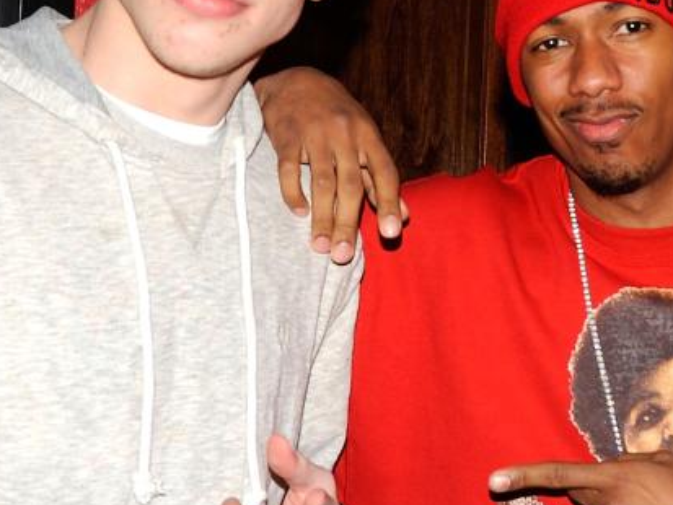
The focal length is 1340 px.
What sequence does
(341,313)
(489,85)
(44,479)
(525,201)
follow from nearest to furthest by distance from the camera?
1. (44,479)
2. (341,313)
3. (525,201)
4. (489,85)

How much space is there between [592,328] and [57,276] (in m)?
0.77

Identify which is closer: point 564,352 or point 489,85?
point 564,352

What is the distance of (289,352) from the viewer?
1.39m

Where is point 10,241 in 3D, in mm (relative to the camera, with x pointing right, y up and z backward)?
(-279, 9, -1150)

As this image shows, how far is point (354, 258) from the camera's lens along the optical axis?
4.98 feet

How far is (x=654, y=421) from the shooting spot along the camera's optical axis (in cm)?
167

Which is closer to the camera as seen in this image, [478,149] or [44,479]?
[44,479]

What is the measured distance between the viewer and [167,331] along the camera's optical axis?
124 cm

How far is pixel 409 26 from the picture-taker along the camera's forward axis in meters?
4.87

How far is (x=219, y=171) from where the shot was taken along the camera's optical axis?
1333 mm

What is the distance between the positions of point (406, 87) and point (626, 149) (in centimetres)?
315

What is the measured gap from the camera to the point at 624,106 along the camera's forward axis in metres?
1.80

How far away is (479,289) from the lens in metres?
1.72

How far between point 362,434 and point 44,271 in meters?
0.68

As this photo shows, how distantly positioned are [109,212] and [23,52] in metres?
0.17

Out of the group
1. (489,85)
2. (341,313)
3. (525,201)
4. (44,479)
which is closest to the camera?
(44,479)

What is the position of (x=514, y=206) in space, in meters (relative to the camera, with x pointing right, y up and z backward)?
(0.24, 0.06, -1.83)

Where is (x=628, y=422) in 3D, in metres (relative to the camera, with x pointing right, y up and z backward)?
(0.36, -0.21, -1.67)

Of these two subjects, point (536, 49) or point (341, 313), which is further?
point (536, 49)

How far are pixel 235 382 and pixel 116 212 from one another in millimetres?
205

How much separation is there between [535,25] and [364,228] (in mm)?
398

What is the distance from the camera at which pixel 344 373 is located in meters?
1.55
